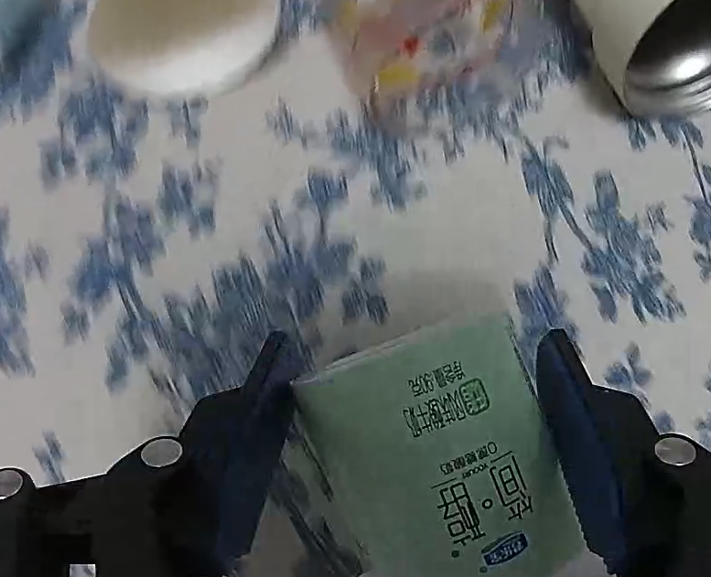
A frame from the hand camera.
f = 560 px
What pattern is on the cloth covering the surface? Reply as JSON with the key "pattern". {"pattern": "blue floral"}
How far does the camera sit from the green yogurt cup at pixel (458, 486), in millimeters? 98 millimeters.
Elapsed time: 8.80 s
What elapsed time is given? The elapsed time given is 8.80 s.
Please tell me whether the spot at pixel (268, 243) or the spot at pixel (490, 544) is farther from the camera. The spot at pixel (268, 243).
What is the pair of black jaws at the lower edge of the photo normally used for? They are used for gripping and holding objects.
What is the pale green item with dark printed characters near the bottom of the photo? A yogurt container
